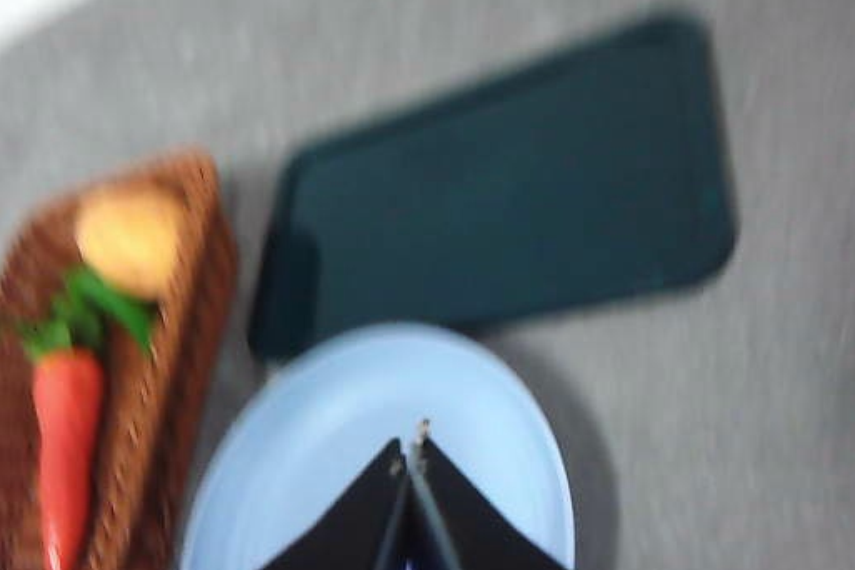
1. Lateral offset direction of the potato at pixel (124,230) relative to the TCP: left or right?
Pretty sure it's left.
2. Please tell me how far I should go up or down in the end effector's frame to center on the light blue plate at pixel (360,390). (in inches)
The up/down move of the end effector in its own frame that lines it up with the light blue plate at pixel (360,390) is 3.8 in down.
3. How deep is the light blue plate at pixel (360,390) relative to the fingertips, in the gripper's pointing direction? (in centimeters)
The light blue plate at pixel (360,390): 22.6 cm.
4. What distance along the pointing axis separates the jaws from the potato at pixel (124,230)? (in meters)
Something like 0.314 m.
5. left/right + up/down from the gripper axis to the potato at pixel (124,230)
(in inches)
To center the potato at pixel (124,230) on the tool axis, the gripper moves 6.4 in left and 1.6 in down.
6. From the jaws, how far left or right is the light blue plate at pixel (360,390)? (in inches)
Roughly 1.0 in left for the light blue plate at pixel (360,390).
